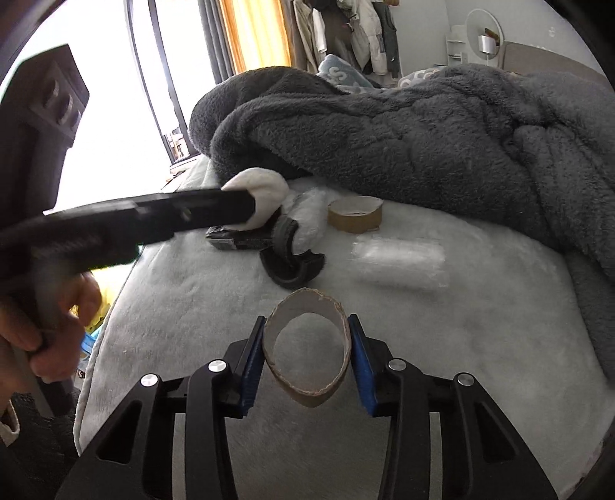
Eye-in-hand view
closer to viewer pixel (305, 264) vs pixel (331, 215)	pixel (305, 264)
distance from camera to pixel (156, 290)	17.9 cm
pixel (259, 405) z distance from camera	10.7 cm
